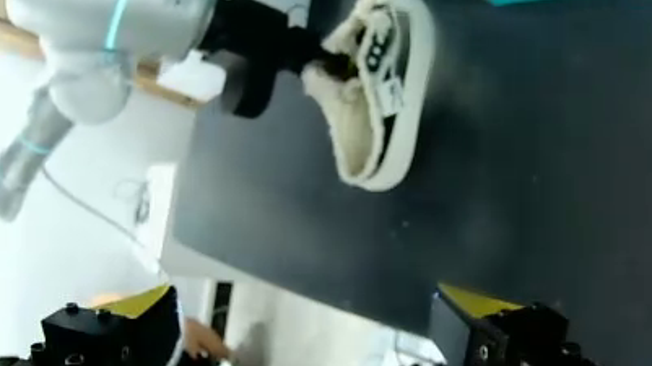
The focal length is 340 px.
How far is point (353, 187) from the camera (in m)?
0.419
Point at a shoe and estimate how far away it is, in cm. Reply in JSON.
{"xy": [373, 109], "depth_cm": 33.3}
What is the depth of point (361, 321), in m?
1.198
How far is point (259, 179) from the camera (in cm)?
57.8
